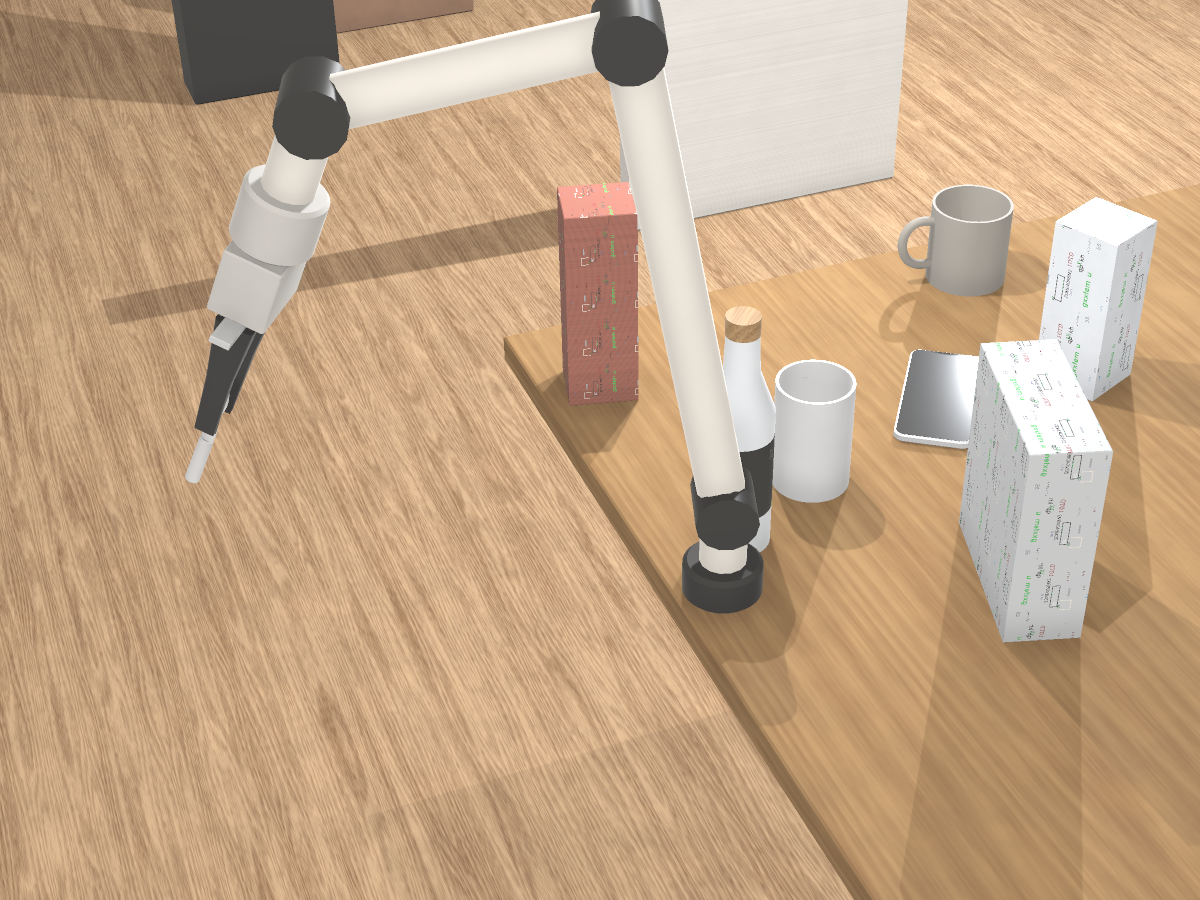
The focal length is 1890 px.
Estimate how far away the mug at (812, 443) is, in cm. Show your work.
Physical size ≈ 12.9 cm
Endpoints: (810, 502), (816, 360)
Size in the image = √((816 − 810)² + (502 − 360)²) = 142 px
Depth = focal length × physical size / size in the image = 1890 × 12.9 / 142 = 171.7 cm
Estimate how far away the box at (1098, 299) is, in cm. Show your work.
Physical size ≈ 9.3 cm
Endpoints: (1046, 290), (1141, 307)
Size in the image = √((1141 − 1046)² + (307 − 290)²) = 97 px
Depth = focal length × physical size / size in the image = 1890 × 9.3 / 97 = 181.2 cm
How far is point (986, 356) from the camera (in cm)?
156.8
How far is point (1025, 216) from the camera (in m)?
3.469
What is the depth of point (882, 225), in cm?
345.1
